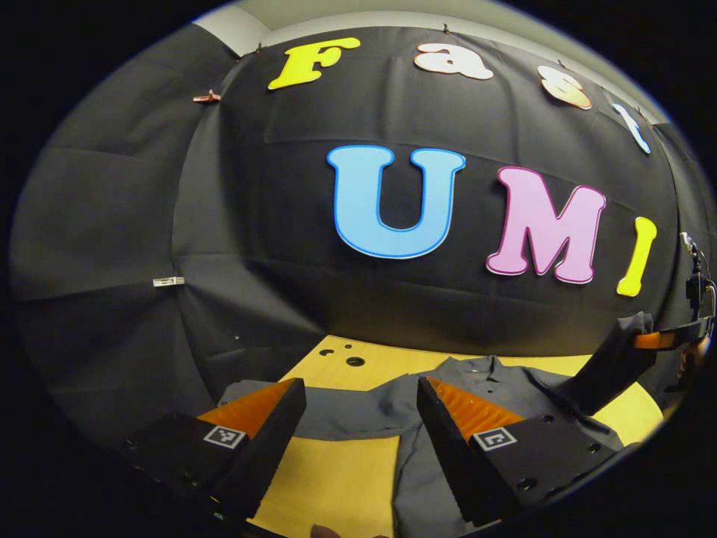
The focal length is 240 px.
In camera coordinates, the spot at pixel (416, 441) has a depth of 31.4 cm.
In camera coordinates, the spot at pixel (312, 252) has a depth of 65.4 cm.
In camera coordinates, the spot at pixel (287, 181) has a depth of 60.7 cm.
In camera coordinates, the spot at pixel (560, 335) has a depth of 52.7 cm.
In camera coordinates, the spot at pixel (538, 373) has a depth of 46.8 cm.
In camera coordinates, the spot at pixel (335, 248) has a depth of 63.4 cm.
